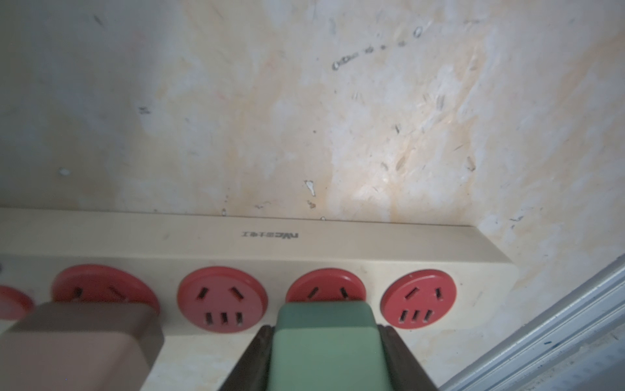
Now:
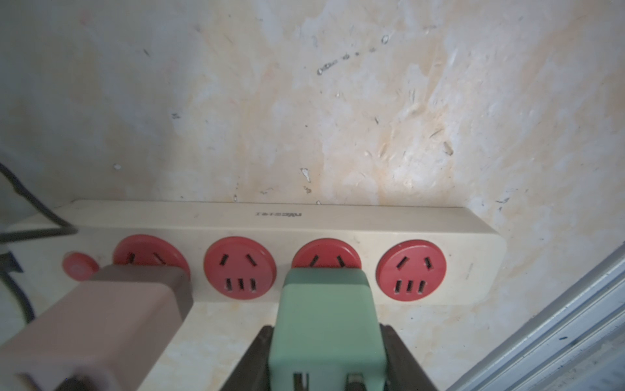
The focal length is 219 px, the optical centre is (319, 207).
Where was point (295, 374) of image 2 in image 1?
out of view
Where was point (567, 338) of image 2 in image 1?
[551, 343]
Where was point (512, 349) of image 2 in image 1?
[501, 354]
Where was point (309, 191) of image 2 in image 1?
[313, 206]
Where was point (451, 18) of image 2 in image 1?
[497, 12]
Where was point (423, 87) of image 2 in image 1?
[454, 94]
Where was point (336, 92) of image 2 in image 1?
[353, 93]
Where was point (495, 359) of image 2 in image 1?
[484, 363]
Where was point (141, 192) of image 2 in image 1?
[100, 204]
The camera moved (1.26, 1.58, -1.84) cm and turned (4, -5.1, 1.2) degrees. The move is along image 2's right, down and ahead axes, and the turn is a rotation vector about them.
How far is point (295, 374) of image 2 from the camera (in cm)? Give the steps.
In image 1: out of view, so can't triangulate
Depth ≈ 7.0 cm
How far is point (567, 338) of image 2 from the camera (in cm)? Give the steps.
In image 1: (551, 343)
Lens distortion: small, but non-square pixels can throw off triangulation
Depth ≈ 18.0 cm
